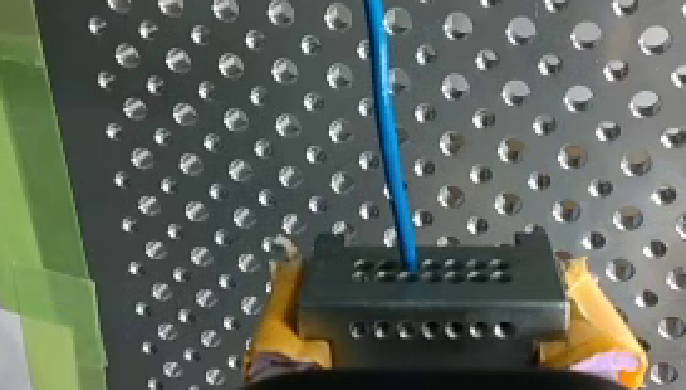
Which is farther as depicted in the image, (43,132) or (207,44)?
(43,132)

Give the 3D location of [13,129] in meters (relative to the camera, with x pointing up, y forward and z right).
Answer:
(0.026, 0.313, -0.129)

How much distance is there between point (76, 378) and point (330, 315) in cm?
28.7

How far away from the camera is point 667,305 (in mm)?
254

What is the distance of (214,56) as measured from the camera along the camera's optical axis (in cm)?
27.0

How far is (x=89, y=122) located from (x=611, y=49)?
194 millimetres

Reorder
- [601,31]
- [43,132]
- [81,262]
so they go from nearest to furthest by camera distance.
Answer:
1. [601,31]
2. [43,132]
3. [81,262]

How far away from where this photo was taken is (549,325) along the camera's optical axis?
0.359 feet

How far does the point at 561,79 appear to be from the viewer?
9.16 inches

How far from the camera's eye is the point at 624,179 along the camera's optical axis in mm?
240

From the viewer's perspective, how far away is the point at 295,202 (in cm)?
28.5

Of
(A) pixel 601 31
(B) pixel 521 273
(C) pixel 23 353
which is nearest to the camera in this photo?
(B) pixel 521 273

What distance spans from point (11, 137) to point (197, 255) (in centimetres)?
8.6

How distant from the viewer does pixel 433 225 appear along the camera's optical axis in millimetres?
270

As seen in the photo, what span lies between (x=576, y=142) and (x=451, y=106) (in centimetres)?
4.3

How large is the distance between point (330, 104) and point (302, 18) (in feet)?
0.099

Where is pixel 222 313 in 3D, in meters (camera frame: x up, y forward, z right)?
(-0.049, 0.321, -0.049)

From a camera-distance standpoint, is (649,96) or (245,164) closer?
(649,96)

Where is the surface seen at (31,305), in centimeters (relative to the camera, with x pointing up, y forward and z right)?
(-4.9, 35.4, -13.8)

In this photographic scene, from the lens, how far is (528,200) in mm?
254

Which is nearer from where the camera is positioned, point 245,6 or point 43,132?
point 245,6

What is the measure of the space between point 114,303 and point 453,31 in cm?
19.2

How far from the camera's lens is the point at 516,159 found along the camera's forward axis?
0.251m
